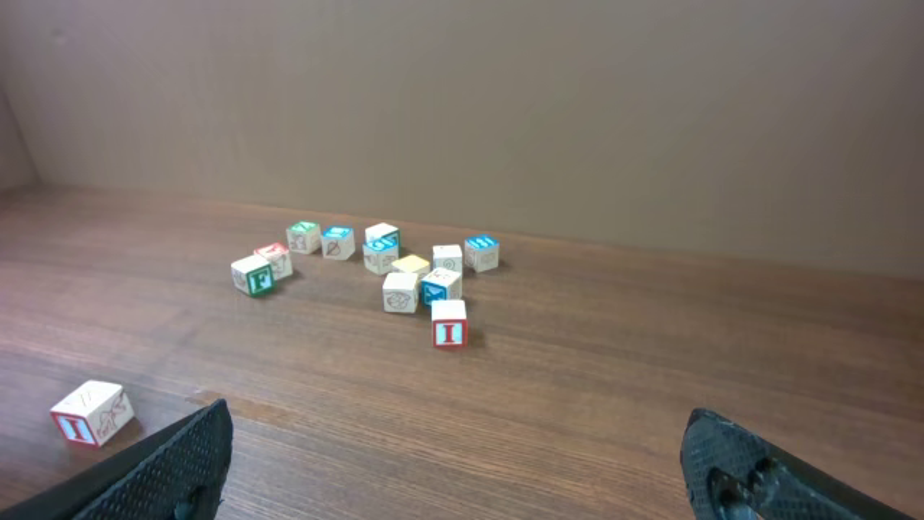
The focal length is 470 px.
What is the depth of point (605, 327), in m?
0.438
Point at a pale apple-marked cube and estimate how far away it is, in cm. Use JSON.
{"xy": [402, 282], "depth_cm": 45.8}
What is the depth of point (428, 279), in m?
0.461
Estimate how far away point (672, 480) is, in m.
0.290
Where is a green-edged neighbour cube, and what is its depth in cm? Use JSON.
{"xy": [251, 269], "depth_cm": 48.8}
